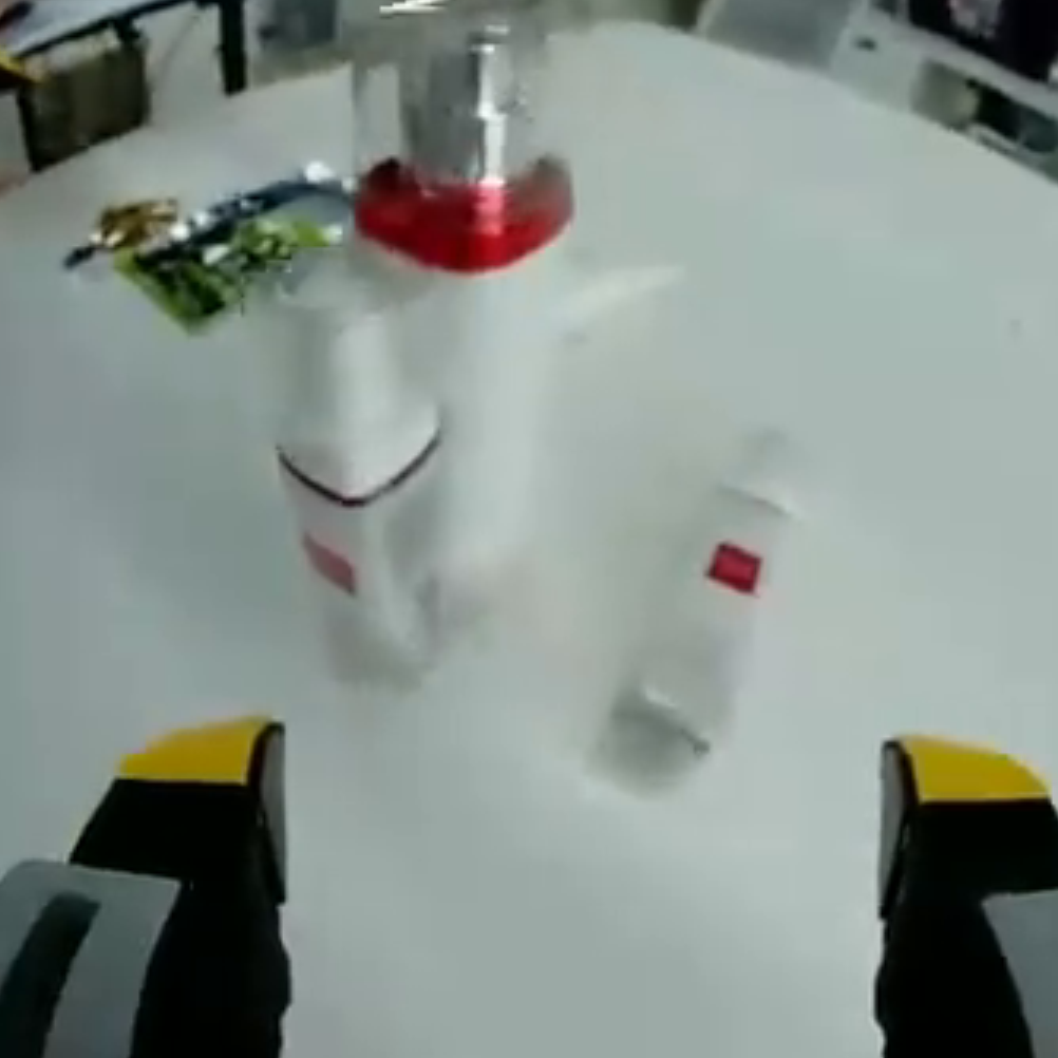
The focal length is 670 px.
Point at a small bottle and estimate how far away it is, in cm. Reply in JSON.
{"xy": [676, 707], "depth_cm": 15.8}
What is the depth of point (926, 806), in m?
0.078
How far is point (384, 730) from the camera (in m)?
0.167
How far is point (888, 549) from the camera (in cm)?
23.6
